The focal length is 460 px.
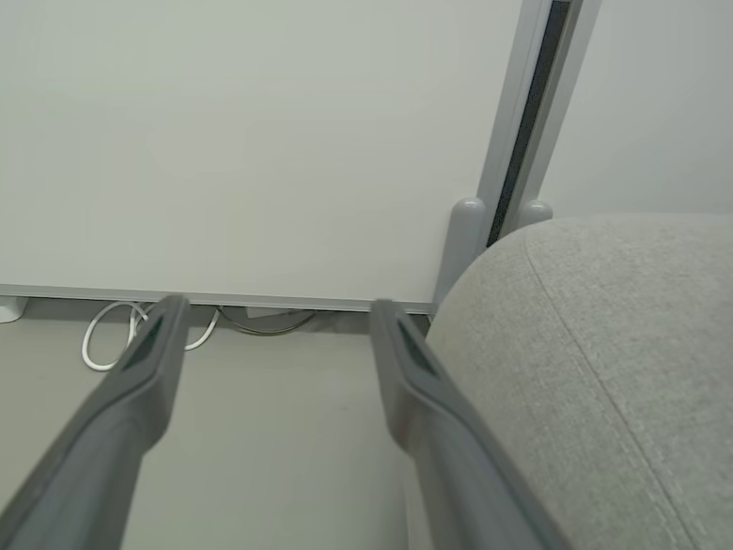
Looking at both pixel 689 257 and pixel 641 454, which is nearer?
pixel 641 454

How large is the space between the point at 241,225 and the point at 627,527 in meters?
0.52

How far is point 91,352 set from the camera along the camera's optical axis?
2.038ft

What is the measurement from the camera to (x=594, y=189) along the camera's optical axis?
2.006 feet

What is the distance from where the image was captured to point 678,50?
0.53 m

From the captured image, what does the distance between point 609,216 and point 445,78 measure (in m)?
0.27

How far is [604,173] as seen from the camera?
601 mm

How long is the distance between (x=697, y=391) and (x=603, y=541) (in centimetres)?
6.7

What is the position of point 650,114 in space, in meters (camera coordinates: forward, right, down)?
(0.566, 0.311, -0.178)

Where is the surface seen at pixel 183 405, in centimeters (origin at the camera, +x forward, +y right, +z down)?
(56.9, -24.0, 17.3)

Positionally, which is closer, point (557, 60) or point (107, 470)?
point (107, 470)

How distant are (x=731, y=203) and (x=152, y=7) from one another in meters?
0.72

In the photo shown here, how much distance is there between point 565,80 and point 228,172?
1.277ft

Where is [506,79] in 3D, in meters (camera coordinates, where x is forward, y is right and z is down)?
(0.532, 0.148, -0.211)

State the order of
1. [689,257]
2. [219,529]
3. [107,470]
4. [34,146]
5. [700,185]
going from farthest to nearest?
[700,185]
[34,146]
[219,529]
[689,257]
[107,470]

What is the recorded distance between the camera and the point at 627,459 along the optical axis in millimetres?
176

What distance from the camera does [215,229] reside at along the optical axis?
0.59 metres

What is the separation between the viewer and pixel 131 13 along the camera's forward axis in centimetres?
45.0

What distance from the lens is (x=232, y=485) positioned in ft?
1.60

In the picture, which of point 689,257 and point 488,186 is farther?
point 488,186

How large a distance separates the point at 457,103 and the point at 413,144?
63 millimetres

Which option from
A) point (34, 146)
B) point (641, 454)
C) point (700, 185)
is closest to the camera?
point (641, 454)

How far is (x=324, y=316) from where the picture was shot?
30.15 inches
